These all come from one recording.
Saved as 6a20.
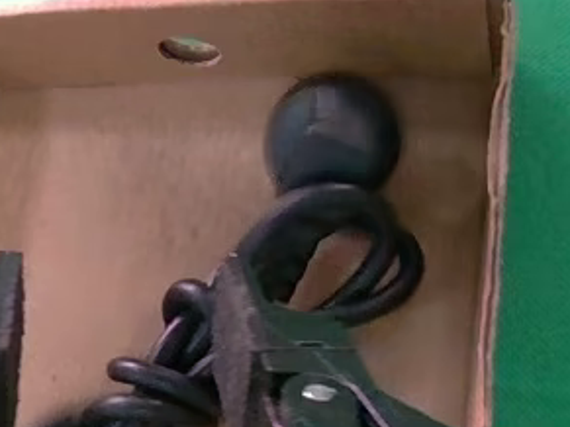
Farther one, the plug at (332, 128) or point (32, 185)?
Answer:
point (32, 185)
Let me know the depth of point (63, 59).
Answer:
28.2 centimetres
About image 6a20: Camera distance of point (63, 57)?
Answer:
28.0 centimetres
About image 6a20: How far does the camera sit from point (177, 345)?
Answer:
24.5 centimetres
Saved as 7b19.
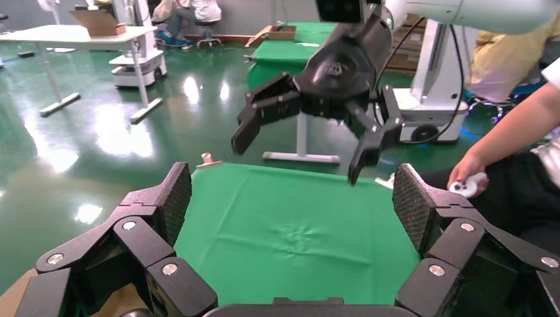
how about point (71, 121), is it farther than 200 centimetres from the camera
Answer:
yes
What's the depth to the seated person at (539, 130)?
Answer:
71.9 centimetres
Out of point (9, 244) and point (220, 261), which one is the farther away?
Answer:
point (9, 244)
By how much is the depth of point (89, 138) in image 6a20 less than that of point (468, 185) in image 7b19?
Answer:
47.1 centimetres
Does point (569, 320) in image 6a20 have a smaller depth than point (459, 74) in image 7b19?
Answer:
yes
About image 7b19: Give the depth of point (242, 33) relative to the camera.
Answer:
517.7 centimetres
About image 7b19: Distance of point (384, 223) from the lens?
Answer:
74.6 centimetres
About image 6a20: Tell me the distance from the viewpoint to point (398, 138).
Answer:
25.9 centimetres
